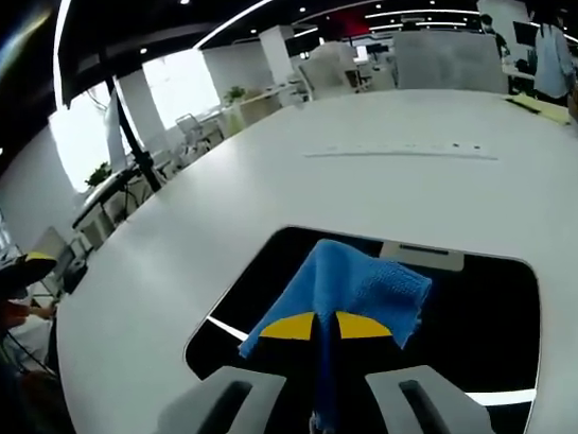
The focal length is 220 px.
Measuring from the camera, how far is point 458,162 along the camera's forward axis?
21.4cm

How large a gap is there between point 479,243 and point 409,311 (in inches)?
3.74

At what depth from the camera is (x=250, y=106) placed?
11.189ft

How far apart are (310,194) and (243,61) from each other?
20.298ft

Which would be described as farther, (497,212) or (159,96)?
(159,96)

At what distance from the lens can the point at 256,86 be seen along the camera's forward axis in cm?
516.6

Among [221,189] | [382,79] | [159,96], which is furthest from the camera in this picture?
[159,96]

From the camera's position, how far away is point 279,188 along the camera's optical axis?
0.993ft

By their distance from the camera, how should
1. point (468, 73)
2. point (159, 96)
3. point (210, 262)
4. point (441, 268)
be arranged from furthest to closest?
point (159, 96)
point (468, 73)
point (210, 262)
point (441, 268)

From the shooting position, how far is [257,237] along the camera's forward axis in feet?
0.76

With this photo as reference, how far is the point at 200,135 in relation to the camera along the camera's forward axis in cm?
362.9

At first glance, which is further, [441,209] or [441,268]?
[441,209]

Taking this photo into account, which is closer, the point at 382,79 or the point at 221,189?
the point at 221,189

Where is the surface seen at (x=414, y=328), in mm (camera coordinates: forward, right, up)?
(98, 67, -63)

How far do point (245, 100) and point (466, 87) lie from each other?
3.61 m

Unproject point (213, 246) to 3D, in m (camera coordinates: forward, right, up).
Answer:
(0.246, -0.087, -0.034)

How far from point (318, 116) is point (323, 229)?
1.639 feet

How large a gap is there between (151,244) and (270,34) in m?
6.33

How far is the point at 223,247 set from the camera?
23.8 centimetres

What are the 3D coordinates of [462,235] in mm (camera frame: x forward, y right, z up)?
(140, 138, -15)

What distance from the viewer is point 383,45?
424.6 cm

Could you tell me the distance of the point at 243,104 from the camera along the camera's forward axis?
3.30 m

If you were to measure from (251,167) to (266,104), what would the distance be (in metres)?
3.73
